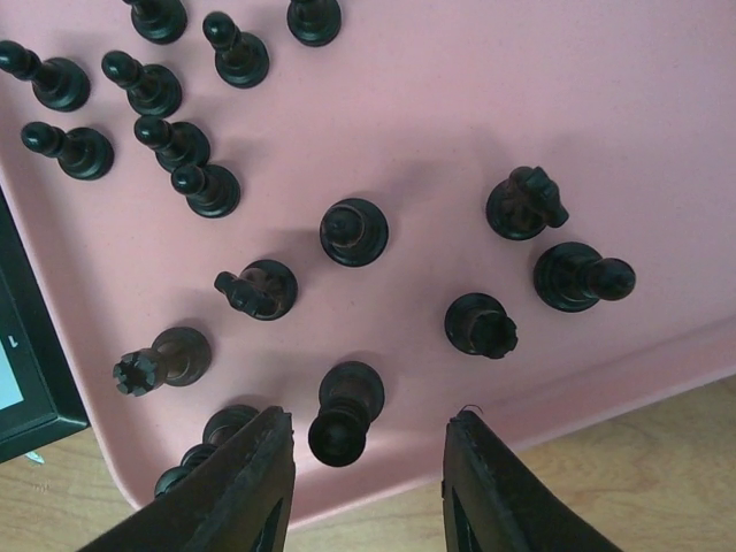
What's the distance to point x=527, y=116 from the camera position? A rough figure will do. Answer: roughly 129 millimeters
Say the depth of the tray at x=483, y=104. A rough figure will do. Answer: roughly 130 millimeters
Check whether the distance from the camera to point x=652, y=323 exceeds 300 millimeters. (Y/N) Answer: N
